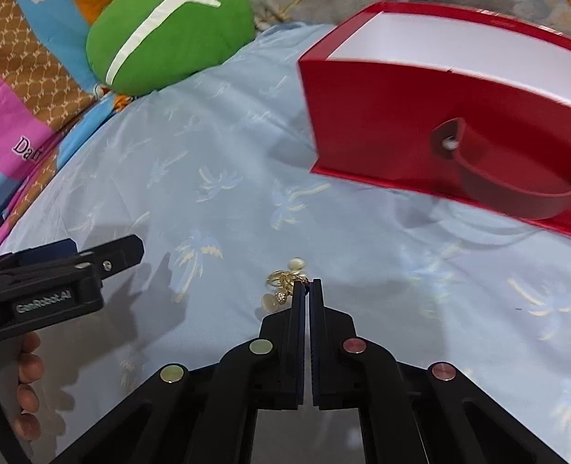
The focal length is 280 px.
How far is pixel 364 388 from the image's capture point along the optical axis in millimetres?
63

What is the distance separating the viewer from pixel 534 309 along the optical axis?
0.113 metres

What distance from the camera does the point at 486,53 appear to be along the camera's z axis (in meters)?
0.235

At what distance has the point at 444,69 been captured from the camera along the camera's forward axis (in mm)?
111

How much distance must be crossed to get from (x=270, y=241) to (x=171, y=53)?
477 millimetres

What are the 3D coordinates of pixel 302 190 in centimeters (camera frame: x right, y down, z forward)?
(1.2, -3.1, 21.0)

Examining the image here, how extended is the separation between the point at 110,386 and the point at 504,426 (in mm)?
210

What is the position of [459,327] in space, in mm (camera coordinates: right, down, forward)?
(90, 52, 124)

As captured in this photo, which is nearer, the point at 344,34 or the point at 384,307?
the point at 384,307

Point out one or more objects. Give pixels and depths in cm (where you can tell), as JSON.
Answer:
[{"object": "red box", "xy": [467, 117], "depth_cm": 12.3}, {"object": "colourful cartoon blanket", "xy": [8, 63]}, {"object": "green round cushion", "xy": [167, 30], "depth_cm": 41.5}]

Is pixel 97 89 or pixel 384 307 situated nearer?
pixel 384 307

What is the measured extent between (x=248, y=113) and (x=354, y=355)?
0.952 ft

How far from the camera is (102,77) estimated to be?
429 millimetres

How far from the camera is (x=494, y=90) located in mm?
102

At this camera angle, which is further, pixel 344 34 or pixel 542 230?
pixel 344 34

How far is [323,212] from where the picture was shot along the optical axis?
0.193m

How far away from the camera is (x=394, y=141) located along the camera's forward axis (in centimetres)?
16.3

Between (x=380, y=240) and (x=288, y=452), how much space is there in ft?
0.436
